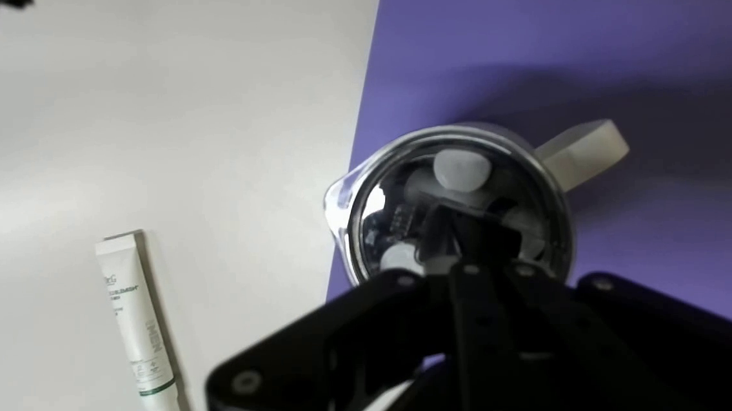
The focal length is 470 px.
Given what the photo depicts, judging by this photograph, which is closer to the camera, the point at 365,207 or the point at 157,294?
the point at 365,207

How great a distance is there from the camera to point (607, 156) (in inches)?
6.55

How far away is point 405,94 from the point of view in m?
0.265

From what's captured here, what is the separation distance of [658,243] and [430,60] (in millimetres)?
156

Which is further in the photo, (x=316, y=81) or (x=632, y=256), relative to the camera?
(x=316, y=81)

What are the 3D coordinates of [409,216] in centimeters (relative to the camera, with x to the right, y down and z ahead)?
(1.7, 0.4, 17.9)

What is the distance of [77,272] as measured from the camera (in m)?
0.354

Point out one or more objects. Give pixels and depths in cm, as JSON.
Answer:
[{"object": "round lid", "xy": [385, 218], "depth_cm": 18.2}, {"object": "white handle", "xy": [581, 153], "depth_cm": 16.8}]

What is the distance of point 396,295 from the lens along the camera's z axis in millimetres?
114

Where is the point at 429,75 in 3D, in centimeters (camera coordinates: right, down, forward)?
(3.6, -7.2, 26.0)

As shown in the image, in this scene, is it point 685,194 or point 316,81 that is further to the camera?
point 316,81

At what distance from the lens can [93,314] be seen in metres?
0.357

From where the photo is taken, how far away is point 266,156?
0.297 meters

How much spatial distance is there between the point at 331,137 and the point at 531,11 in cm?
12.9

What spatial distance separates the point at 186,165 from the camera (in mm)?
313

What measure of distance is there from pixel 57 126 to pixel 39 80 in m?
0.033

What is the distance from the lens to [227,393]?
83 millimetres

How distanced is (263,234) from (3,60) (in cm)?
21.9
